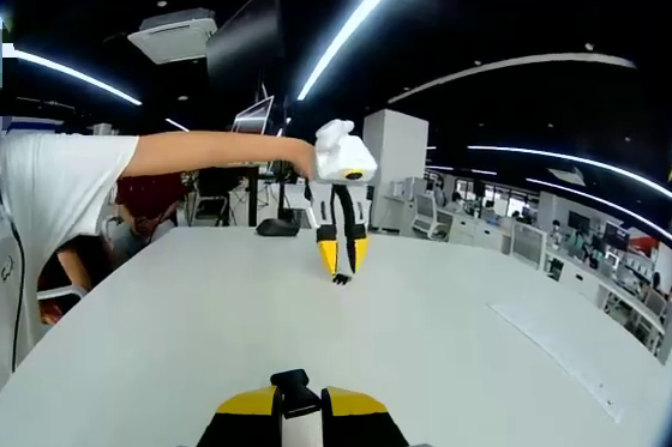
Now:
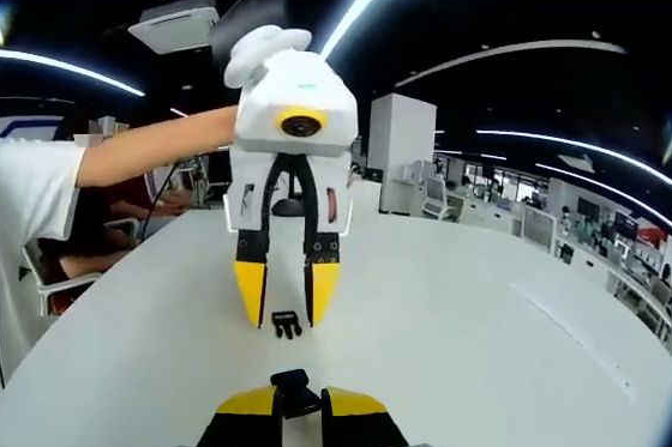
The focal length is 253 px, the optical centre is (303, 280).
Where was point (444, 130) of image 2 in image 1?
[436, 146]
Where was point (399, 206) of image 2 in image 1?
[389, 223]
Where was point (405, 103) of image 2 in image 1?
[397, 119]
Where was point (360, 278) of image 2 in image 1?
[337, 302]
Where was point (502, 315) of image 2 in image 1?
[480, 338]
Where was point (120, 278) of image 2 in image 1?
[107, 295]
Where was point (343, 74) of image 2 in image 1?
[336, 90]
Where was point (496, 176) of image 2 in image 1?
[487, 192]
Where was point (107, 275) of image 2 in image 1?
[95, 291]
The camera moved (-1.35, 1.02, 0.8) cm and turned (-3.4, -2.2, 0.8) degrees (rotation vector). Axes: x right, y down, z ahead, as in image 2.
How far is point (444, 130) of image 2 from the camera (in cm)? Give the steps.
Match in image 1: (436, 146)
Lens distortion: too large to triangulate
Depth ≈ 457.3 cm
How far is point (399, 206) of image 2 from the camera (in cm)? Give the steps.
Match in image 1: (389, 223)
Lens distortion: too large to triangulate
Depth ≈ 442.4 cm
